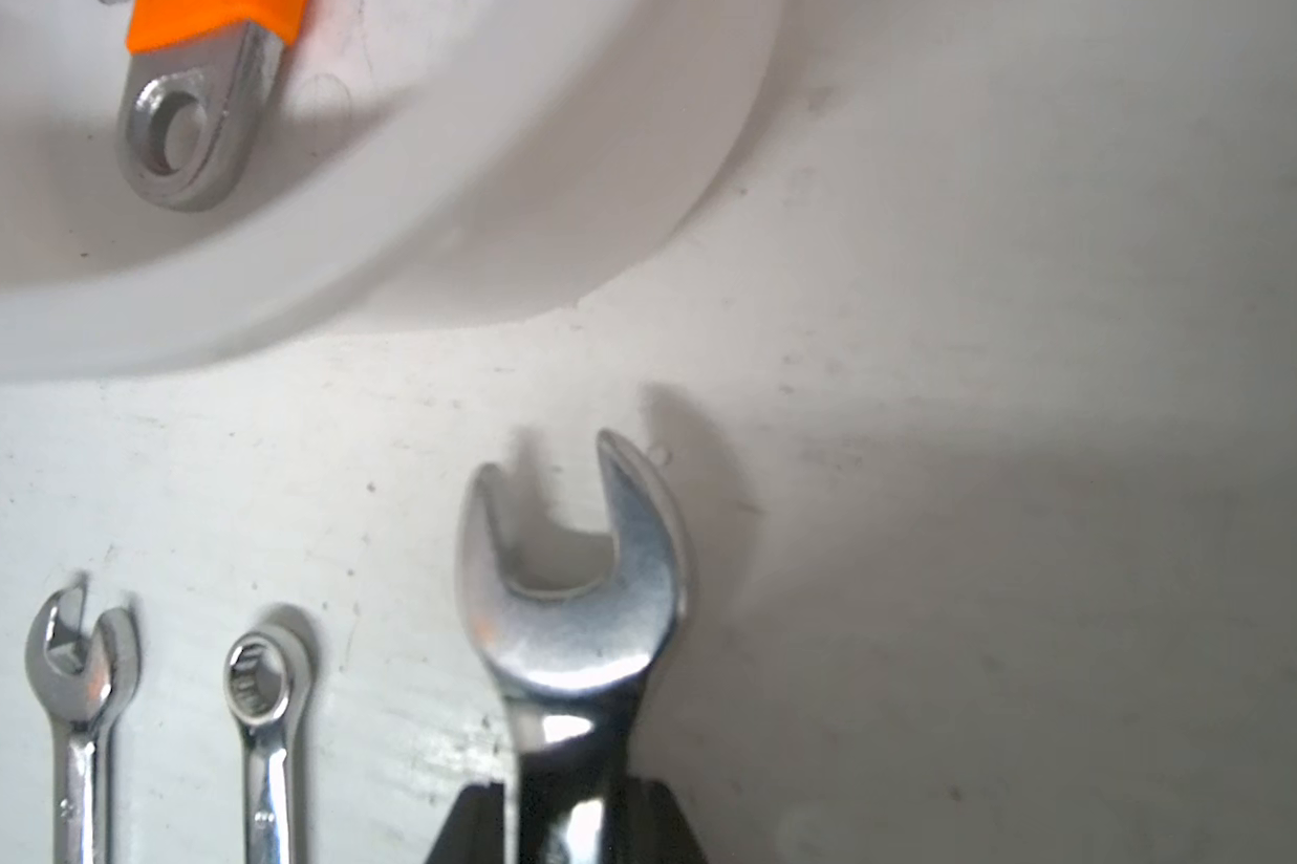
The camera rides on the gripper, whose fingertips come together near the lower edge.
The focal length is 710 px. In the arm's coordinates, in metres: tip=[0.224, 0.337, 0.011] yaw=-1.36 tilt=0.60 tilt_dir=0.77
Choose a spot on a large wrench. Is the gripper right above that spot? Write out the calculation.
Large wrench: at (573, 601)
Spot straight below the gripper: (552, 821)
Offset right in the image ≈ 0.004 m
Offset up in the image ≈ 0.029 m
Image right, in the arm's axes = (cos(yaw), sin(yaw)) = (cos(-1.36), sin(-1.36)) = (0.209, -0.978)
Image up, in the arm's axes = (-sin(yaw), cos(yaw)) = (0.978, 0.209)
Move = offset right × image right + offset up × image up = 0.004 × (0.209, -0.978) + 0.029 × (0.978, 0.209) = (0.029, 0.002) m
New position = tip + move = (0.224, 0.337) + (0.029, 0.002) = (0.253, 0.339) m
Length of the move = √(0.029² + 0.002²) = 0.029 m
Lined up (within 0.02 m)? 0.029 ≥ 0.02, so no
